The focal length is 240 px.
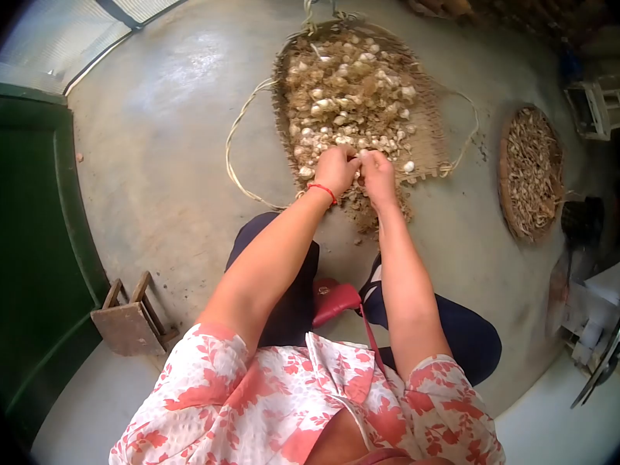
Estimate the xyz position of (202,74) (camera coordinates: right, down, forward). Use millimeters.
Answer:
(-299, -428, 497)

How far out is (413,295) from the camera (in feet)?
1.132

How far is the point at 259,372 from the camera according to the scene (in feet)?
0.717

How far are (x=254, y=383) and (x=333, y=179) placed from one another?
1.005ft

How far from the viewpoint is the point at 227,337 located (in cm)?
21.9

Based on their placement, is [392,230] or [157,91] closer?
[392,230]

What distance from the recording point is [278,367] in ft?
0.802

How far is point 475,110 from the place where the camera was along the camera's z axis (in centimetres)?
57.7

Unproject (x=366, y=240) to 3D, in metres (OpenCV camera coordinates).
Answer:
(0.158, 0.022, 0.651)

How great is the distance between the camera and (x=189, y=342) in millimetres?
199

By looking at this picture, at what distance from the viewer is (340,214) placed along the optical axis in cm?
63.5

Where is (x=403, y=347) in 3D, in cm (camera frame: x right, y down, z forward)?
(13.6, 17.0, 30.3)

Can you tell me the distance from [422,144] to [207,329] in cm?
63.6

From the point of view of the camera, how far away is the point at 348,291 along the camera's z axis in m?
0.472

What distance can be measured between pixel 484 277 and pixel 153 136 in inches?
48.90

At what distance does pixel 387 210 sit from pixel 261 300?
260 millimetres

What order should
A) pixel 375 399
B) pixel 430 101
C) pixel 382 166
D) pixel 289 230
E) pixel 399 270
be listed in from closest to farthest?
pixel 375 399
pixel 289 230
pixel 399 270
pixel 382 166
pixel 430 101

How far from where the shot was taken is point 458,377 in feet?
0.671

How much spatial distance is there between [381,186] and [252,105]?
1.248 feet

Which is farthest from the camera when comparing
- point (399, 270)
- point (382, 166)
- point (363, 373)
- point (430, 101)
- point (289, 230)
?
point (430, 101)

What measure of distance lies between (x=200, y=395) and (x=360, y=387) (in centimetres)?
16.4

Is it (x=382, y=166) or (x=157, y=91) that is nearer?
(x=382, y=166)

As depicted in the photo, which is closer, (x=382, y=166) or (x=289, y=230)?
(x=289, y=230)
